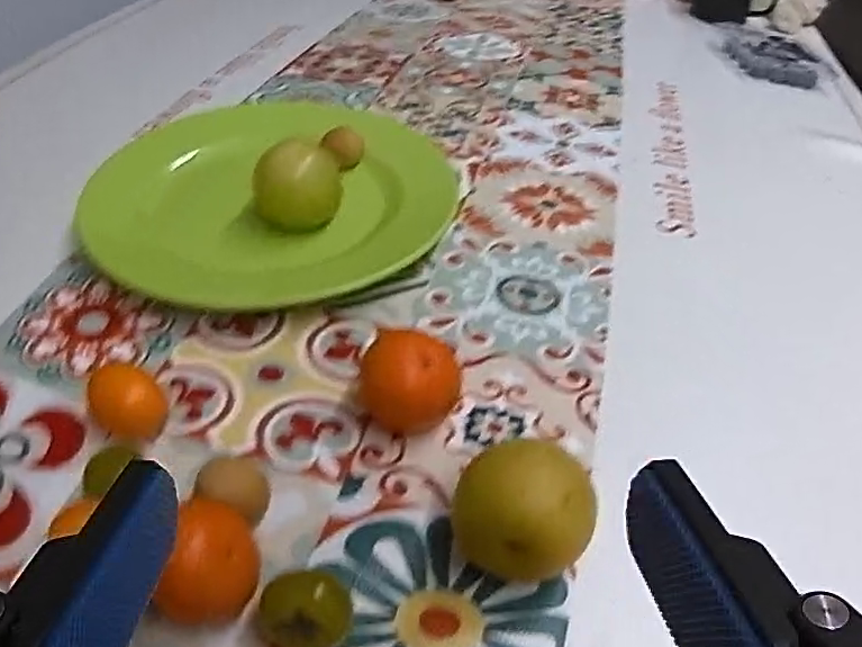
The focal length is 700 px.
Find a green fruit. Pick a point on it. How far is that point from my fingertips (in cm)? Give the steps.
Where the fingertips would meet: at (408, 466), depth ≈ 12.9 cm
Green fruit: at (295, 188), depth ≈ 35.9 cm
Ahead = object depth - fingertip depth = 35.9 - 12.9 = 23.0 cm
Right of the fingertips ≈ -5.7 cm
Down from the fingertips ≈ -8.2 cm
Distance = √(ahead² + right² + down²) = √(23.0² + (-5.7)² + (-8.2)²) = 25.1 cm
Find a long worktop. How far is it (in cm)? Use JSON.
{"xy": [787, 289], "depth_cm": 35.9}
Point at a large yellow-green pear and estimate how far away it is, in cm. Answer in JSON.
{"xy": [525, 509], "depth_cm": 19.9}
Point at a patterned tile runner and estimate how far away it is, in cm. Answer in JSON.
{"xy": [483, 199], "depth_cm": 41.6}
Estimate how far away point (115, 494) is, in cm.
10.1
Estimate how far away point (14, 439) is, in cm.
25.7
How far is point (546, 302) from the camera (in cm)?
34.1
